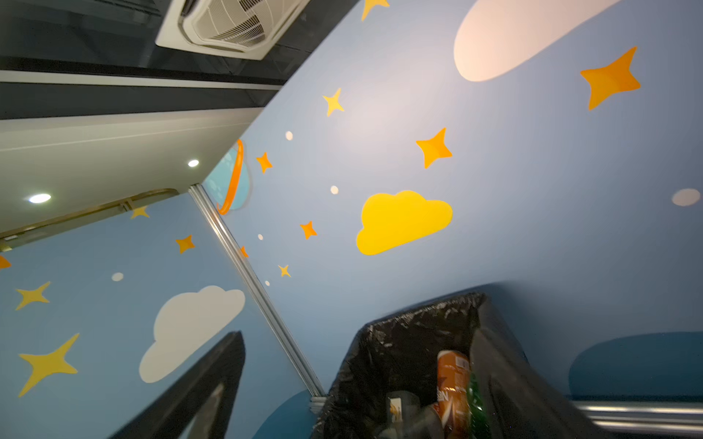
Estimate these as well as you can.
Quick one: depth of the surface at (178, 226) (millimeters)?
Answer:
approx. 819 mm
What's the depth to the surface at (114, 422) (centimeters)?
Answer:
approx. 57.6 cm
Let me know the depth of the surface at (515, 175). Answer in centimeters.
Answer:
approx. 43.8 cm
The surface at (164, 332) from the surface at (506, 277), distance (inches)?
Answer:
approx. 34.9 in
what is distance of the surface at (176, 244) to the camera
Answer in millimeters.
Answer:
approx. 797 mm
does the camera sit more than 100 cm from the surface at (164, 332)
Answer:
no
